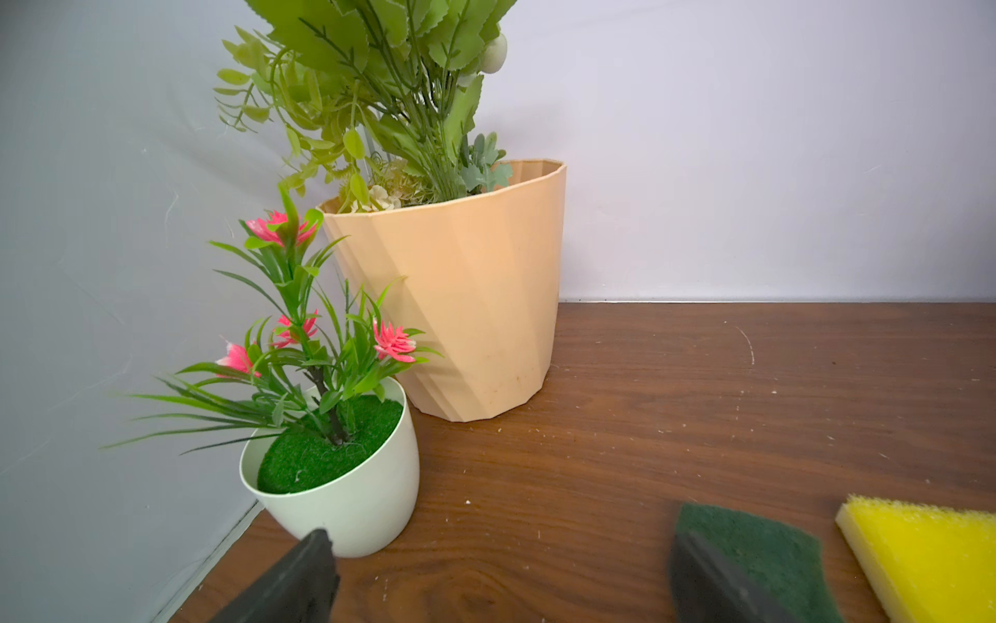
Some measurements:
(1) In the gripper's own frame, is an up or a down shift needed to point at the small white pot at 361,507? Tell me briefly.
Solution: The gripper should go down.
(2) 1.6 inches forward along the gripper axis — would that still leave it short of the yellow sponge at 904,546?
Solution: Yes.
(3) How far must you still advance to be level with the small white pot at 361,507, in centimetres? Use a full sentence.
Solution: Moving straight along its axis, the tool tip reaches the level of the small white pot at 361,507 after 7.4 centimetres.
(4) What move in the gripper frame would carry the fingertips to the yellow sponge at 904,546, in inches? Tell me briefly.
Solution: Go 8.3 inches right, 3.2 inches down and 2.0 inches forward.
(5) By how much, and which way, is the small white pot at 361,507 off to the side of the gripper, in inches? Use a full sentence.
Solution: To be in line with the small white pot at 361,507, the fingertips should slide 3.0 inches left.
